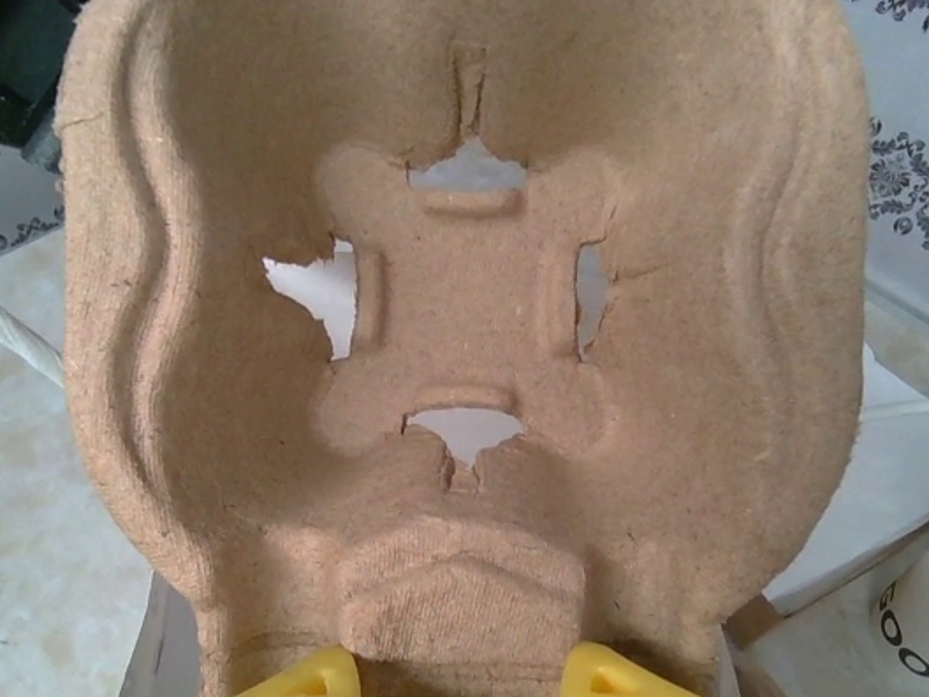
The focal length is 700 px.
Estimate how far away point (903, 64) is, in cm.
48.6
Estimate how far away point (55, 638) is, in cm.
39.3
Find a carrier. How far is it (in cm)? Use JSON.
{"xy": [458, 263], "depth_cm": 13.0}
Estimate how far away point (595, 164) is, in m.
0.12
